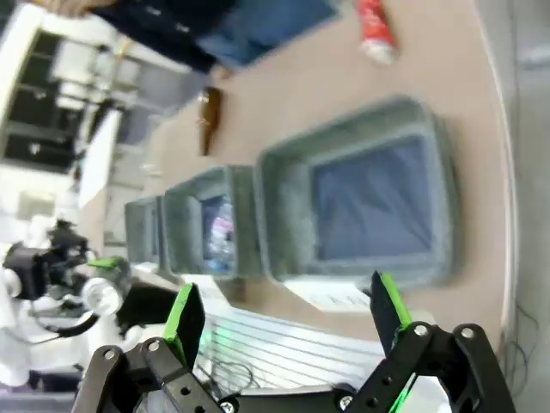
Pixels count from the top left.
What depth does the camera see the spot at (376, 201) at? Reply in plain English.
Approximately 44.8 cm.
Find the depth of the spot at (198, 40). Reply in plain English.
Maybe 76.1 cm.
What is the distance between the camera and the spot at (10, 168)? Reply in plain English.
Roughly 385.9 cm from the viewpoint.
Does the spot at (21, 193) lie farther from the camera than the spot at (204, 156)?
Yes
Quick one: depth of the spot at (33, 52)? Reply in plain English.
Maybe 351.1 cm.
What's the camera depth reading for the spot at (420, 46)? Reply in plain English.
Approximately 41.3 cm.
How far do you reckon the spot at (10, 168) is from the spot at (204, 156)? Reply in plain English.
I'd say 524.9 cm.
